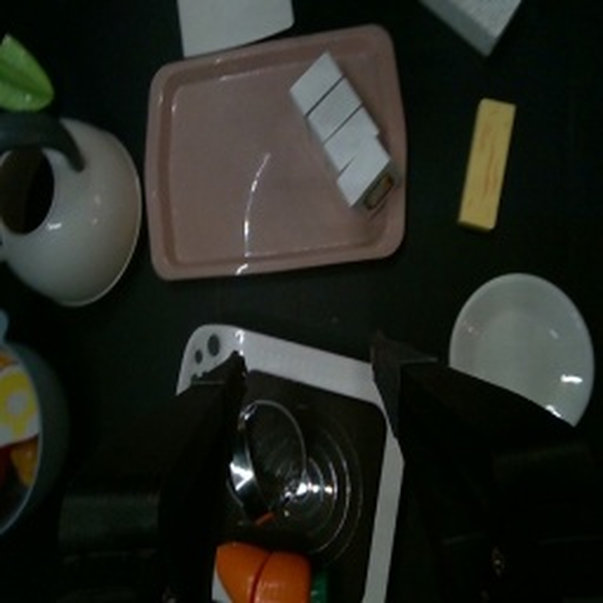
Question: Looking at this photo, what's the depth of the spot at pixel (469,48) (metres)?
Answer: 0.247 metres

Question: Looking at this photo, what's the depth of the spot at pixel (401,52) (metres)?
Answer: 0.255 metres

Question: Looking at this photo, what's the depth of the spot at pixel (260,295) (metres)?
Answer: 0.271 metres

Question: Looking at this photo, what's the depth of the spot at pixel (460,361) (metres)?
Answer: 0.242 metres

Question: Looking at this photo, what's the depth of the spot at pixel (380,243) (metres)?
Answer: 0.250 metres

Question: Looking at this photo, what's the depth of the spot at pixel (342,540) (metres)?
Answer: 0.243 metres

